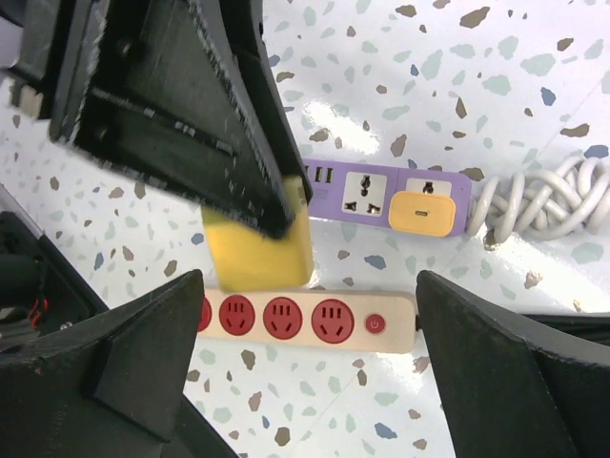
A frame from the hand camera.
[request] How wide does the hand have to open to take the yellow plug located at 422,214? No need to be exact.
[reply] 3 centimeters
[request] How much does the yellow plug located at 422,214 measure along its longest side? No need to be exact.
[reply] 4 centimeters
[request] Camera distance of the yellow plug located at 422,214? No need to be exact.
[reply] 25 centimeters
